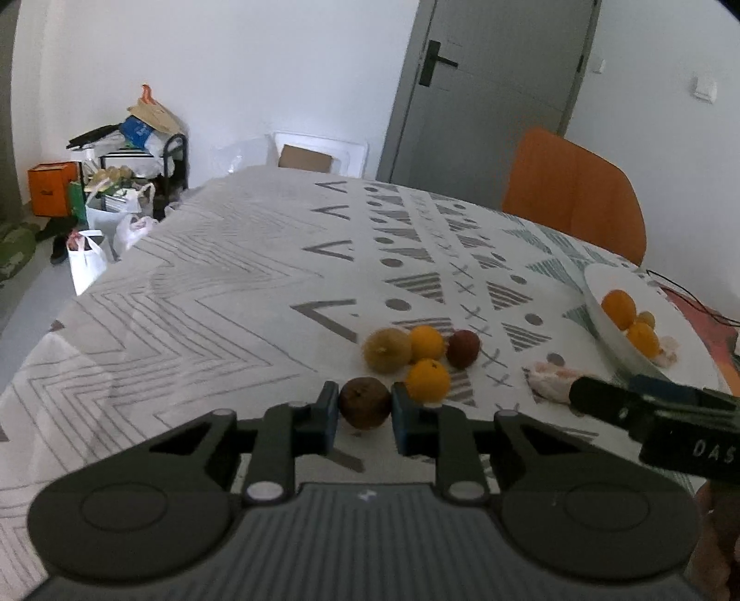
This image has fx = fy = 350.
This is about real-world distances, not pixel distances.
Between point (210,223) and point (595,125), the distance is 166.7 cm.
Relative to the camera, point (595,125) sits at a depth of 115.8 cm.
Looking through the camera, point (282,348) is about 19.4 cm away.
Measured from the camera, point (539,267) is 35.7 cm away.
Relative to point (379,364), point (385,281) is further back by 7.7 cm.
The direct distance between point (379,364) and point (221,375) works out to 8.7 cm.
From the viewpoint of this photo, point (221,375) is 17.0 cm away.
